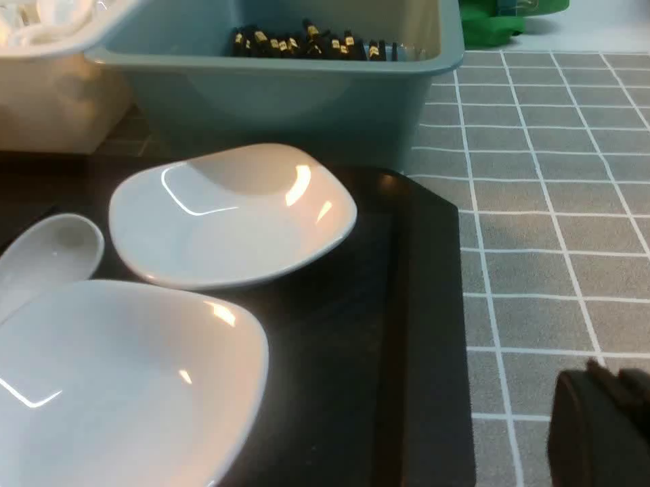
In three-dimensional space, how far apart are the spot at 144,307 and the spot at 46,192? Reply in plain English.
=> It comes to 0.176 m.
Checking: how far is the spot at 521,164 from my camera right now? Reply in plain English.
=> It's roughly 0.423 m from the lens.
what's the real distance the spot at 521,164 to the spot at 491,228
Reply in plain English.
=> It comes to 0.082 m.
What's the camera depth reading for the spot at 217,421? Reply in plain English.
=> I'd say 0.259 m.
